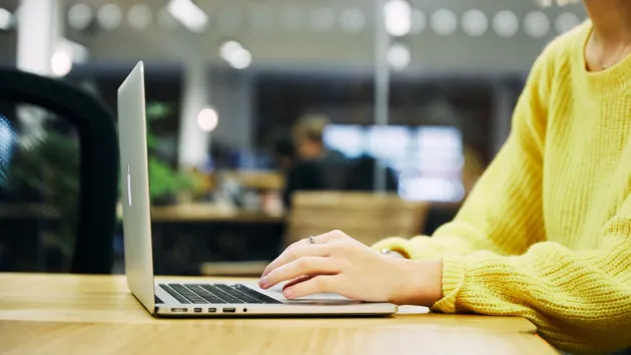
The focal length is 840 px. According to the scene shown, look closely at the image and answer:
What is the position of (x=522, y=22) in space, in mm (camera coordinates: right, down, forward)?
(2728, -2041, 11078)

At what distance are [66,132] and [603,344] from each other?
3.52 ft

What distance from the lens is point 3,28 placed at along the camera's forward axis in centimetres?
721

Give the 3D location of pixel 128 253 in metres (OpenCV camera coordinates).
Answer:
(-0.25, 0.10, 1.10)

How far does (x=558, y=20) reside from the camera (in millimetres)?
10492

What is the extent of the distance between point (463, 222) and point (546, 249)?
1.39ft

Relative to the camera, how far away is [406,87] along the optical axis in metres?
15.2

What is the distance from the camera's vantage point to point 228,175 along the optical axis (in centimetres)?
902

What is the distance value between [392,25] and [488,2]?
1341 millimetres

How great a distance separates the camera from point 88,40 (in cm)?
1233

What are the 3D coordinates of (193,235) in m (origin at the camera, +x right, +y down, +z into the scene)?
(-0.86, 0.41, 5.93)

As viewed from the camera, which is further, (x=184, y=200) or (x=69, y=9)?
(x=69, y=9)

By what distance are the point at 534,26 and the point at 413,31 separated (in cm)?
161

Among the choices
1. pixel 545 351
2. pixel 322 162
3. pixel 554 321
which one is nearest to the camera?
pixel 545 351

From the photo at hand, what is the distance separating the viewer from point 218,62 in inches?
522

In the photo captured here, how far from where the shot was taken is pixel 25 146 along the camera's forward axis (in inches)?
71.7

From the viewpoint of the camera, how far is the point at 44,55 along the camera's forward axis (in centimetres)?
706

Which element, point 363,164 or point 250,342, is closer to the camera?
point 250,342

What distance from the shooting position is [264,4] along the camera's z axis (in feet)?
35.3

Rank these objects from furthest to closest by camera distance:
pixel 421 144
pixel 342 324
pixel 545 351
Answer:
pixel 421 144 > pixel 342 324 > pixel 545 351

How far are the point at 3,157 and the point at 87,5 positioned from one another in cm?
895

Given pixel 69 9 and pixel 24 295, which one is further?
pixel 69 9

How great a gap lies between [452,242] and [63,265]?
97.7 inches
